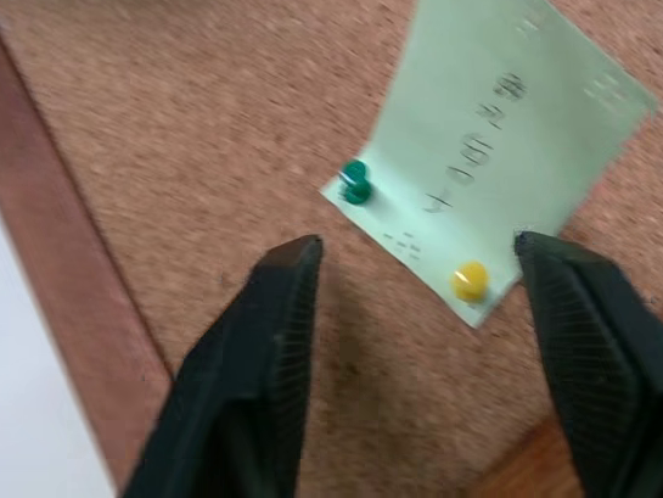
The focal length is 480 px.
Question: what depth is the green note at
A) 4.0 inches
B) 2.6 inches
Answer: A

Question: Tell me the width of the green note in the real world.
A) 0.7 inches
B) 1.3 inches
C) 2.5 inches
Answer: C

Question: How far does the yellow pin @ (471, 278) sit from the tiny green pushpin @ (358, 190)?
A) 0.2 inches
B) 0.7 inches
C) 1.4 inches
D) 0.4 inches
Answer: C

